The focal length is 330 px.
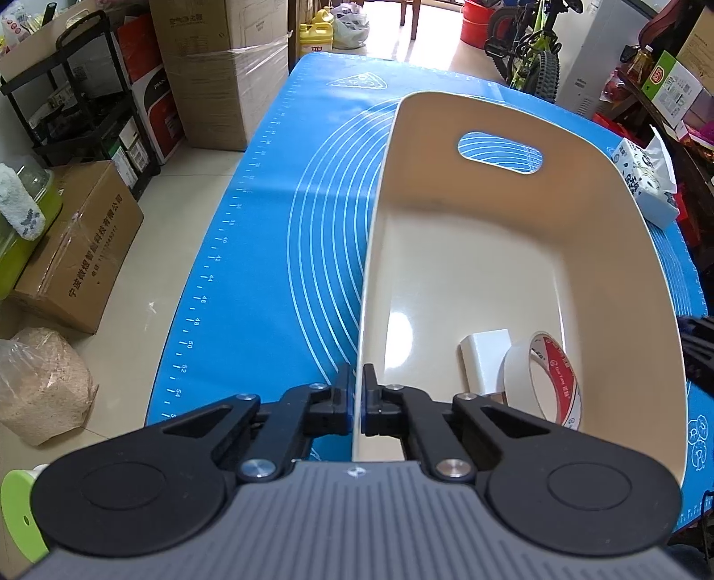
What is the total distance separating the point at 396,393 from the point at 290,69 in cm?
136.6

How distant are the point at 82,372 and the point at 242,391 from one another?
0.665m

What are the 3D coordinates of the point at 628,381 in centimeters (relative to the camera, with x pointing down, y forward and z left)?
(6.6, 17.8, -20.1)

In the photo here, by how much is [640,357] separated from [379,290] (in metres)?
0.213

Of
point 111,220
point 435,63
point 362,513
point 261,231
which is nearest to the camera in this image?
point 362,513

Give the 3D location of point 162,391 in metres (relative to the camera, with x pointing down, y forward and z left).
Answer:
(0.075, 0.214, 0.148)

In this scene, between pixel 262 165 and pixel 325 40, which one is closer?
pixel 262 165

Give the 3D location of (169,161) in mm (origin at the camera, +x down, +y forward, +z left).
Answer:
(-444, 937, 638)

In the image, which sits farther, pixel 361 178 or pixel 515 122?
pixel 361 178

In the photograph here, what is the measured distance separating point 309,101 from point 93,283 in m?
0.674

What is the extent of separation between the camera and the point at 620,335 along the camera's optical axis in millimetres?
199

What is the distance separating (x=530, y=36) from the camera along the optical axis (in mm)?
699

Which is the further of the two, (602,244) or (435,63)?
(435,63)

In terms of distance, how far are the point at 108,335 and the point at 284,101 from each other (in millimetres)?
695

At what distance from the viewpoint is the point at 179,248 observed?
78.7 centimetres

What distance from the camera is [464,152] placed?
14.23 inches

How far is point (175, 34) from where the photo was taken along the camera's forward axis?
57.8cm

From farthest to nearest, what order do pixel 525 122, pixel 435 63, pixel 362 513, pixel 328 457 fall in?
pixel 435 63 > pixel 525 122 > pixel 328 457 > pixel 362 513

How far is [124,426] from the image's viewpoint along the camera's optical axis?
1.885 ft

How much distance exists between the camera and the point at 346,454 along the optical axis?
0.658 ft

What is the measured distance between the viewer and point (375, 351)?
23.9cm

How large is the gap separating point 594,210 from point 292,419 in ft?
0.984

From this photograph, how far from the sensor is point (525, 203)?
0.289 m
